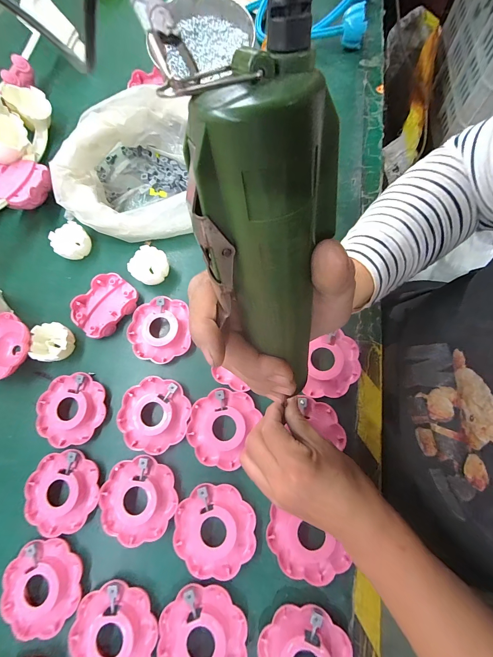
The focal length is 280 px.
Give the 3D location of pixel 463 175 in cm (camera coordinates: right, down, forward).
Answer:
(18.4, -12.9, 24.1)

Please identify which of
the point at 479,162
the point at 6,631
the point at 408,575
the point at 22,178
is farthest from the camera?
the point at 22,178

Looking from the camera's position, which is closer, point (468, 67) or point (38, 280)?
point (38, 280)

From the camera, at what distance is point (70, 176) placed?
1.201 feet

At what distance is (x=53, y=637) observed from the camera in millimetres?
269

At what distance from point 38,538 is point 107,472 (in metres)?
0.094

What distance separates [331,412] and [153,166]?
435mm

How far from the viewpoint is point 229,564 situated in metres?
0.282

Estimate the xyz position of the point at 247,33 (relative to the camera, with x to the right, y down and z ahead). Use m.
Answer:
(0.002, -0.433, 0.417)

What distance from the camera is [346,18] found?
44.2 cm

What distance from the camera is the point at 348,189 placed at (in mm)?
407

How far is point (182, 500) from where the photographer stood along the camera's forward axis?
0.987 ft

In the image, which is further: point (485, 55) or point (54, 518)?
point (485, 55)

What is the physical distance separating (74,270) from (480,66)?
0.910 metres

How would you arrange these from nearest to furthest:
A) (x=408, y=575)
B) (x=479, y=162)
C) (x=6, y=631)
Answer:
(x=408, y=575), (x=479, y=162), (x=6, y=631)

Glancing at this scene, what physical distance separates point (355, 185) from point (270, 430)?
364 millimetres

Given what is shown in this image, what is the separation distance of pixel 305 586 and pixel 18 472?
1.138 feet

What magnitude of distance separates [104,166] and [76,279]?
197 mm

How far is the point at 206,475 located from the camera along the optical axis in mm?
321

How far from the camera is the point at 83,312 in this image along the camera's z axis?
36.8 cm

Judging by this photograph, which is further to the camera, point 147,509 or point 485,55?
point 485,55

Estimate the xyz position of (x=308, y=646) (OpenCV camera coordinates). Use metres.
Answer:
(0.056, 0.290, 0.248)

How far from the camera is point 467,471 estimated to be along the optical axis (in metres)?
0.185
